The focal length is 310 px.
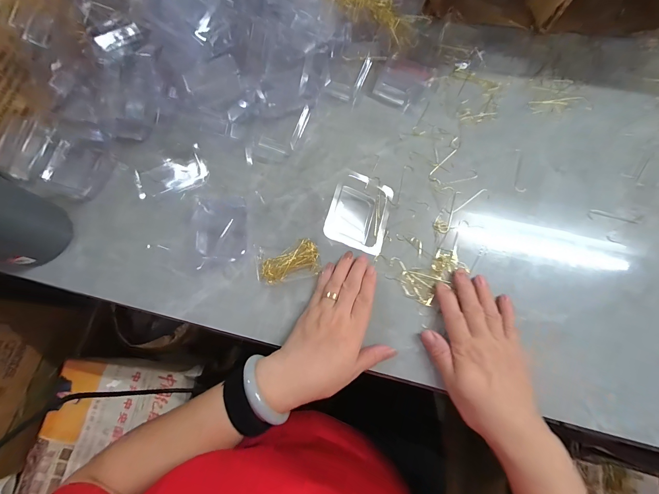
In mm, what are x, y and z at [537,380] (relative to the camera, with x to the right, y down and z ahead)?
(218, 140, 332)

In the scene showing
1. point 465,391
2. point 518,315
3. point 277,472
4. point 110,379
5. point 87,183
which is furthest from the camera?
point 110,379

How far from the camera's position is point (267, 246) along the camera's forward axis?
39.2 cm

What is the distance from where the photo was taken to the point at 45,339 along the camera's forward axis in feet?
1.987

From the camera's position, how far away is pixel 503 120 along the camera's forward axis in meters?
0.439

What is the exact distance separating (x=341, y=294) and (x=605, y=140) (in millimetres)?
440

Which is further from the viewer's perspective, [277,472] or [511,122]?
[511,122]

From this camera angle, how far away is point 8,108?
15.68 inches

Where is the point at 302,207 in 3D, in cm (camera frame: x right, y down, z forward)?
(-3.5, -5.3, 40.5)

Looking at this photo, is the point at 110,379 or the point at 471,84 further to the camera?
the point at 110,379

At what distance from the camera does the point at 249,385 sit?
0.294 meters

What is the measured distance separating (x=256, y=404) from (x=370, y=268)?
0.593 feet

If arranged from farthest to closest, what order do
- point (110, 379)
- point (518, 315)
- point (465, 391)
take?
point (110, 379)
point (518, 315)
point (465, 391)

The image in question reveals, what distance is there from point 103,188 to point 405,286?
0.426 m

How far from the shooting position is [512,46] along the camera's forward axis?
1.586 ft

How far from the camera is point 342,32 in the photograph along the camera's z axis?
420 millimetres

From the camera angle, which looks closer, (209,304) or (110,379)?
(209,304)

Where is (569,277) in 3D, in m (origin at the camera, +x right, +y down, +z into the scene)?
(0.285, 0.036, 0.374)

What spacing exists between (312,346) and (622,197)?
444 millimetres

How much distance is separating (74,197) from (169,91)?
0.636 feet

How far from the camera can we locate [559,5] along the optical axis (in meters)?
0.449

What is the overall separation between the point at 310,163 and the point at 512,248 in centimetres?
28.1

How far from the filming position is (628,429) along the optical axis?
1.079 feet
